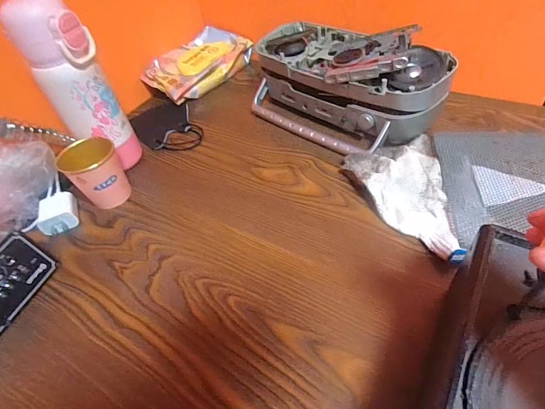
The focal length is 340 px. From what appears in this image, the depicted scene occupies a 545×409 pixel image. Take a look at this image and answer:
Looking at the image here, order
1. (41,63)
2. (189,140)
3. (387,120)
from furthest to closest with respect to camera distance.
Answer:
(189,140), (387,120), (41,63)

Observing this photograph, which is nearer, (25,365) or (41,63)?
(25,365)

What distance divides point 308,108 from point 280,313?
0.305m

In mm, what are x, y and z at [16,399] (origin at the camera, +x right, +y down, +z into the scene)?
(-221, 169, 298)

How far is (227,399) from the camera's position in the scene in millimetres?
280

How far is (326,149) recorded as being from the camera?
46.2cm

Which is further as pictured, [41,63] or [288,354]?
[41,63]

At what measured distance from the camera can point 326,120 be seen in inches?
19.32

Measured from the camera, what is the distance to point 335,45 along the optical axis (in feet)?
1.617

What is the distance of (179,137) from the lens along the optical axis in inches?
20.71

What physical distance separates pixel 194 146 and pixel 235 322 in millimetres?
284

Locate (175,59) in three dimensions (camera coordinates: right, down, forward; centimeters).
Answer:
(-16.9, -25.3, 60.4)

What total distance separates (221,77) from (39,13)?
30.1cm

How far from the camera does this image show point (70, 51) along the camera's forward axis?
360 mm

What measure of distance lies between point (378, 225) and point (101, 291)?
30.0 centimetres

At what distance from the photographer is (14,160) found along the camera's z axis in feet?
1.420

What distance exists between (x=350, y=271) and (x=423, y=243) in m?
0.081

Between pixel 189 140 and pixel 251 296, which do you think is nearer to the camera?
pixel 251 296

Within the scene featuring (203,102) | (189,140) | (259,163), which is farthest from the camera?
(203,102)

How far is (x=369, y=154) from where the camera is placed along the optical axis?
0.427 meters

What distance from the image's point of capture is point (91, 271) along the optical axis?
1.237 feet

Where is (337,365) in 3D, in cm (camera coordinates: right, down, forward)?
(5.5, 13.6, 29.2)

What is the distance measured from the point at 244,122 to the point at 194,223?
19.9cm
